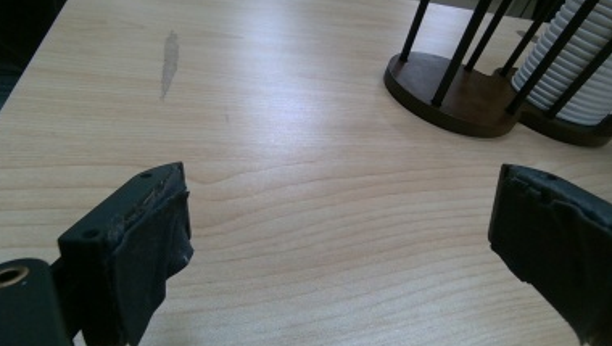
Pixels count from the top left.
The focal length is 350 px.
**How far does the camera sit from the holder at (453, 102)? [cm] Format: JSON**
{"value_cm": 25.2}

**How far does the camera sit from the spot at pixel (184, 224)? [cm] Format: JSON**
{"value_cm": 8.9}

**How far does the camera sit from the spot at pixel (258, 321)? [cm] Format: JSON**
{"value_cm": 11.9}

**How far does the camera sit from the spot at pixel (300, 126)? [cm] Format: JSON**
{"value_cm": 20.8}

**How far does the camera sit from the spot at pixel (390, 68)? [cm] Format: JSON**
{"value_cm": 27.3}

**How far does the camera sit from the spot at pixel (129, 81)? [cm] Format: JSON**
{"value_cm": 20.3}

